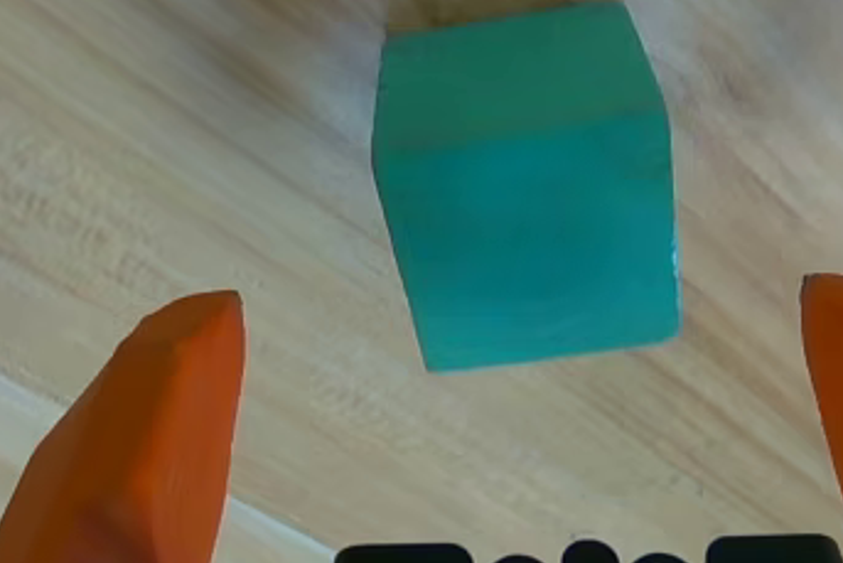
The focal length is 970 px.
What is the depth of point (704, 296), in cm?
19.7
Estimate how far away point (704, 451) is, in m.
0.225
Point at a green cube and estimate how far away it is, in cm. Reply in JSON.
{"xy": [524, 178], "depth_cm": 13.1}
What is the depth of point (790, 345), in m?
0.206
